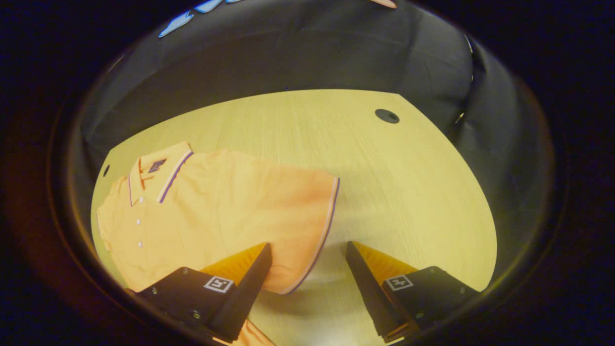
1. Tell me how far into the scene the point at x=261, y=101 sits, measured from the camera.
0.311 metres
2. How far apart, point to point, are the point at x=379, y=149 and the point at x=365, y=96?
0.207 metres
3. Tell which is farther away: the point at x=397, y=199 or the point at x=350, y=137.
the point at x=350, y=137
4. Depth ordering question: the point at x=365, y=96 in front of the point at x=379, y=149 relative to the camera?
nope
5. From this vantage point, how far off is the point at x=272, y=83?
0.312 metres
6. Less than 0.7 metres between the lens and the point at x=353, y=74?
yep
